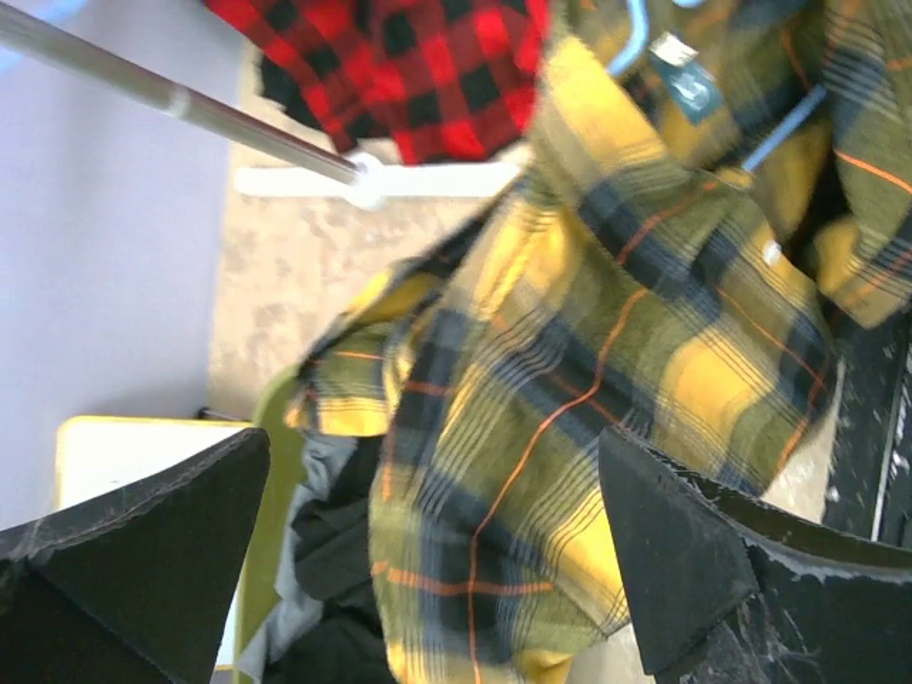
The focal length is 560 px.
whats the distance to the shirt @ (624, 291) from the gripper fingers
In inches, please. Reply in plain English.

From the end effector fingertips to the shirt @ (624, 291) it is 6.0 inches.

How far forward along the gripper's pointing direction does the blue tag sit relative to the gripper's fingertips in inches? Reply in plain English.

The approach-axis offset between the TCP and the blue tag is 6.2 inches.

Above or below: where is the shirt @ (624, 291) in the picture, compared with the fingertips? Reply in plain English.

The shirt @ (624, 291) appears above the fingertips in the picture.

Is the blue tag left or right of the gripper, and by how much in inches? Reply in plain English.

Measured sideways from the fingers, the position of the blue tag is 4.1 inches to the right.

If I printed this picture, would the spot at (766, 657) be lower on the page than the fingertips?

Yes.

